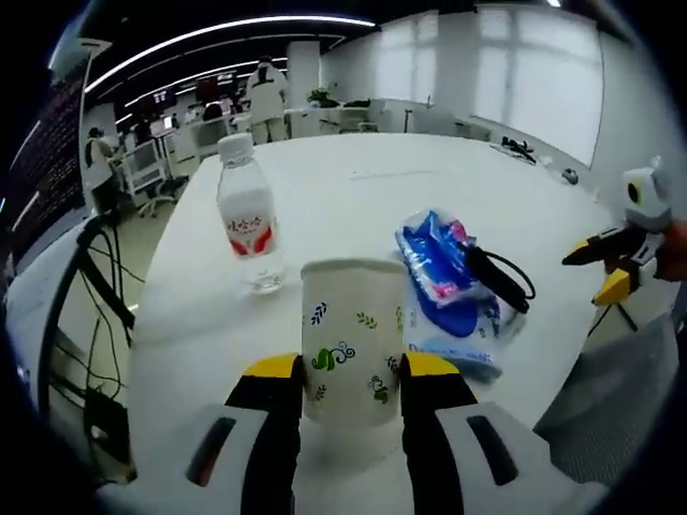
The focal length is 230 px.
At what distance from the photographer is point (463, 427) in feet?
0.15

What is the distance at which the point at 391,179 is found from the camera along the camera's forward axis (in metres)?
0.53

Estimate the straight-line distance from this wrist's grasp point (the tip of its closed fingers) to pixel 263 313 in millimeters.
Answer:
148

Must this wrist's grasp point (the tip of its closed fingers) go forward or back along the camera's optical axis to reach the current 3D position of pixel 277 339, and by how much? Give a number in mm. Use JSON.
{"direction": "forward", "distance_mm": 89}

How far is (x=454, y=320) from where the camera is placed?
219 mm

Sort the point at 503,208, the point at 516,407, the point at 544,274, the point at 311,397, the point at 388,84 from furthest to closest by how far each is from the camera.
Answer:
the point at 388,84 > the point at 503,208 > the point at 544,274 > the point at 516,407 > the point at 311,397

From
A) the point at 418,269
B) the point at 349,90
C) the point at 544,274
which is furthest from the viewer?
the point at 349,90

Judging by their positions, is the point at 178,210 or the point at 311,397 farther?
the point at 178,210

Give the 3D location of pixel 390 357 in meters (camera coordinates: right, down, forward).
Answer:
(0.018, 0.047, 0.097)

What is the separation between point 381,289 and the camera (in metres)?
0.10

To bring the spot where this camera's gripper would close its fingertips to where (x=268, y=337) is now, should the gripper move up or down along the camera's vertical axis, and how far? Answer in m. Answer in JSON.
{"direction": "down", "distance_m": 0.034}

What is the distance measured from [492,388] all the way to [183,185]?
3.74m

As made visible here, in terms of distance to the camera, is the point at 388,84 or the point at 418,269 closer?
the point at 418,269

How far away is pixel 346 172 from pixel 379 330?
531 millimetres

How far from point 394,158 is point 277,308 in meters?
0.62

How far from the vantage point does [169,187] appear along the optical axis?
91.36 inches

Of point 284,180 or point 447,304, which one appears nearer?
point 447,304

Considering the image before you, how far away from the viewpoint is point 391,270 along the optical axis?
10.3cm

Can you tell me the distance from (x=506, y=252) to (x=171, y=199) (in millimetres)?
3176

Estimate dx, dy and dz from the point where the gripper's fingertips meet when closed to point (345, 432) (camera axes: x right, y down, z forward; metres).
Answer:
(-0.002, 0.095, 0.022)

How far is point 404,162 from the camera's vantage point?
2.144ft

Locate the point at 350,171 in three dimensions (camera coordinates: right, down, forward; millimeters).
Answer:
(-1, -225, 574)

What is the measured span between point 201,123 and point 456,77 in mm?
3116

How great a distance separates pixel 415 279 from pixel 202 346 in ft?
0.84

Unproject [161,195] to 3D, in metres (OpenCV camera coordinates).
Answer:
(-2.431, -0.775, 2.087)

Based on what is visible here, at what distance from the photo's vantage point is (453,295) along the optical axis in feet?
0.73

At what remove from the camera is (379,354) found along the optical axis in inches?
3.71
